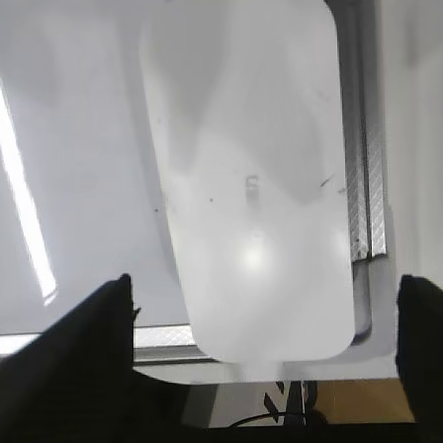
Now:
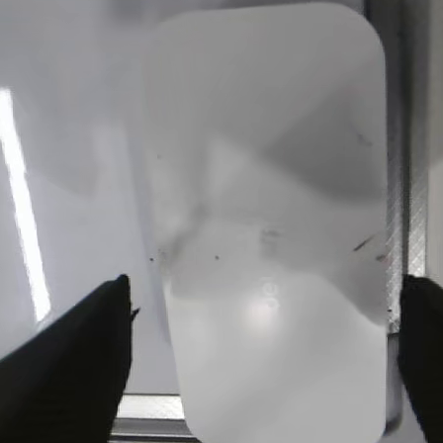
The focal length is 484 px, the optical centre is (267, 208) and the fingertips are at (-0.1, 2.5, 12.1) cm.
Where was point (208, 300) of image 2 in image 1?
[207, 241]
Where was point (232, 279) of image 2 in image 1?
[226, 222]
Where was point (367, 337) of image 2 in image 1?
[336, 263]
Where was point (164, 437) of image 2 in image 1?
[178, 360]
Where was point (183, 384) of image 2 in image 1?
[192, 314]
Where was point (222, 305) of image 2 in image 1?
[220, 244]
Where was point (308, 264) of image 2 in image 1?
[285, 203]
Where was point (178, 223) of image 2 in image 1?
[177, 178]
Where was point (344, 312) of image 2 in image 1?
[317, 241]
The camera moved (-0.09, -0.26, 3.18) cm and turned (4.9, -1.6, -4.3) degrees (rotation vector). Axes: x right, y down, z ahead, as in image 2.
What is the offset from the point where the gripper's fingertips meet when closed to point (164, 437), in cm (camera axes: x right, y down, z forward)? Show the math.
In image 1: (178, 360)
Lens distortion: small
Corrected for the turn = (178, 360) rotated by (-4.9, 1.6, 4.3) degrees = (176, 399)
Parallax in y = 399 - 437 = -38 px
Pixels from centre = 399 - 208 = 191 px
Depth = (focal length · move down - pixels from centre · move ahead) / parallax = (484 · (-0.26) - 191 · 3.18) / (-38) = (-125.84 - 607.38) / (-38) = -733.22 / (-38) = 19.3 cm
Right of the camera = (x - centre x) · depth / focal length = (164 - 267) · 19.3 / 484 = -4.1 cm
Down from the camera = (y - centre y) · depth / focal length = (437 - 208) · 19.3 / 484 = 9.1 cm
From the fingertips = (right, down, depth) - fingertips = (-4.1, 9.1, 19.3) - (-0.1, 2.5, 12.1) = (-4.0, 6.6, 7.2) cm
Would the fingertips close on that exact spot? no
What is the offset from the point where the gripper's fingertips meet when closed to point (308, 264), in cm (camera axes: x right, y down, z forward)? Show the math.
In image 1: (285, 203)
Lens distortion: small
Corrected for the turn = (285, 203) rotated by (-4.9, 1.6, 4.3) degrees = (297, 246)
Parallax in y = 246 - 264 = -18 px
Pixels from centre = 246 - 208 = 38 px
Depth = (focal length · move down - pixels from centre · move ahead) / parallax = (484 · (-0.26) - 38 · 3.18) / (-18) = (-125.84 - 120.84) / (-18) = -246.68 / (-18) = 13.7 cm
Right of the camera = (x - centre x) · depth / focal length = (308 - 267) · 13.7 / 484 = 1.2 cm
Down from the camera = (y - centre y) · depth / focal length = (264 - 208) · 13.7 / 484 = 1.6 cm
From the fingertips = (right, down, depth) - fingertips = (1.2, 1.6, 13.7) - (-0.1, 2.5, 12.1) = (1.3, -0.9, 1.6) cm
Would the fingertips close on that exact spot? no
